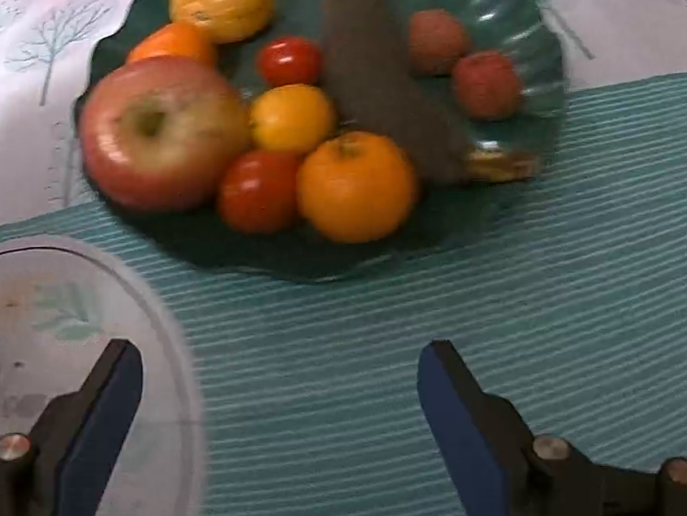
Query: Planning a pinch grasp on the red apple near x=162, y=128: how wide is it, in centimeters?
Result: 6.6 cm
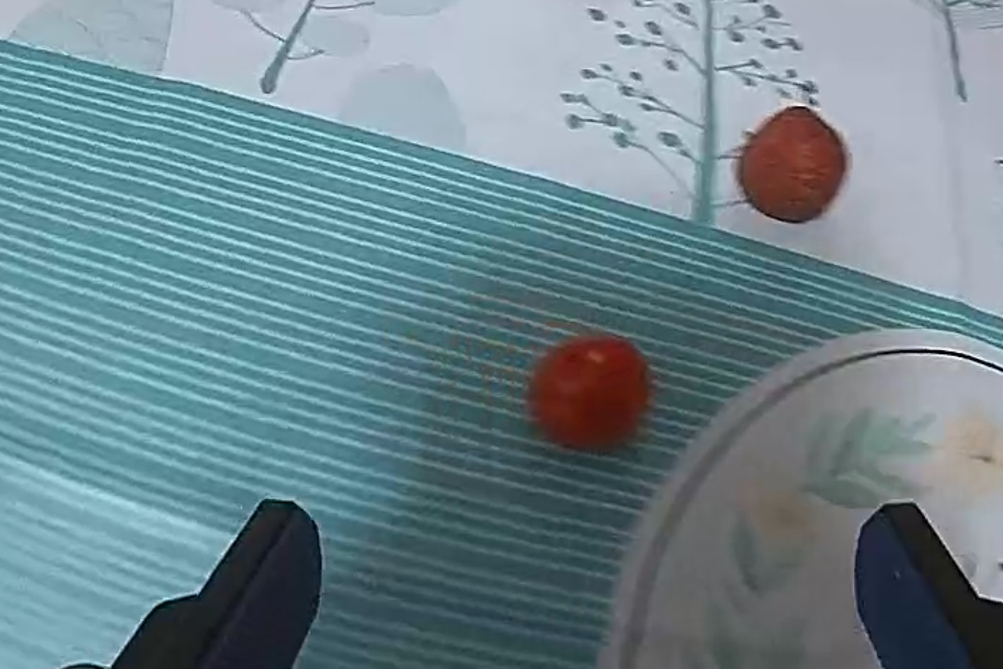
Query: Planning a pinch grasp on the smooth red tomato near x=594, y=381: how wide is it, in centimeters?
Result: 2.7 cm
